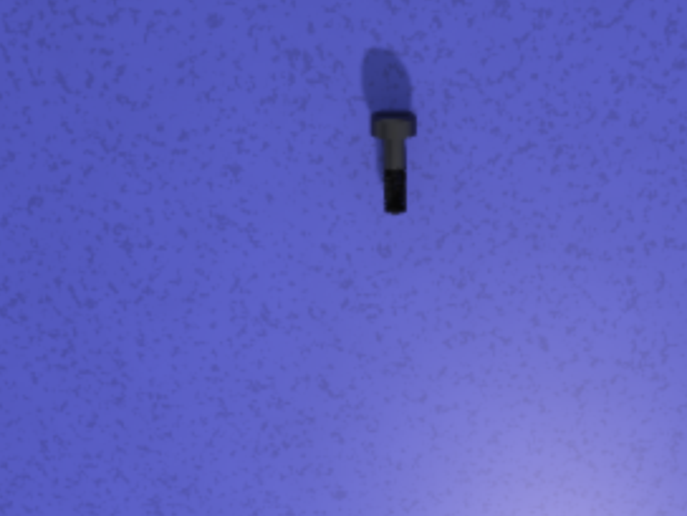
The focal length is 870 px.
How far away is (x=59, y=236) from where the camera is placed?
1.565 ft

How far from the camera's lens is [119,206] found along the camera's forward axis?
1.531ft

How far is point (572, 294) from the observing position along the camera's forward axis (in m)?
0.457

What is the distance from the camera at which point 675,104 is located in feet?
1.358

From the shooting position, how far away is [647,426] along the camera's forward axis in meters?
0.483

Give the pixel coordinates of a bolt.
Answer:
[395, 153]
